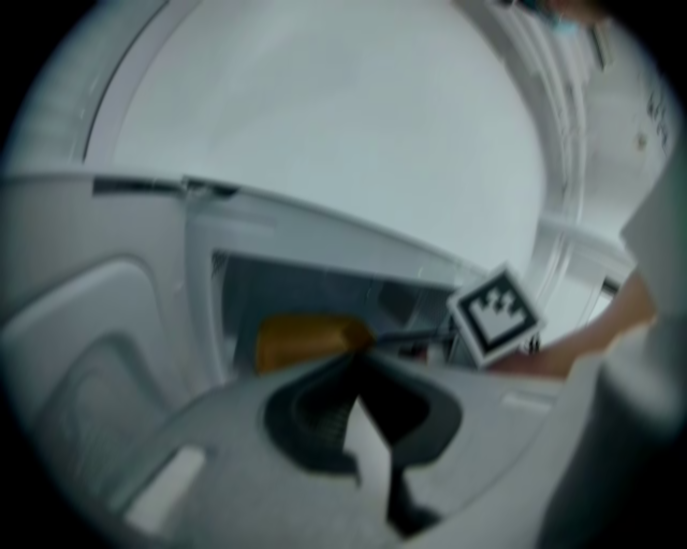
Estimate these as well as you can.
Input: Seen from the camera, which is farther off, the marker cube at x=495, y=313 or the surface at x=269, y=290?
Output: the surface at x=269, y=290
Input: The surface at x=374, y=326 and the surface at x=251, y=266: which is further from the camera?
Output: the surface at x=374, y=326
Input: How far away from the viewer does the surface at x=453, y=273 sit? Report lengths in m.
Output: 0.158 m
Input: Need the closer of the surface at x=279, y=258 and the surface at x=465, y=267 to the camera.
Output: the surface at x=279, y=258
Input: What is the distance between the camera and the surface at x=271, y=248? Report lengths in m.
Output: 0.082 m
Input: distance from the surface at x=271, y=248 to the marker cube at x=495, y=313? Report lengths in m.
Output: 0.167 m
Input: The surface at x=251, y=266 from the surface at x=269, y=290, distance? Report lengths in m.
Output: 0.064 m
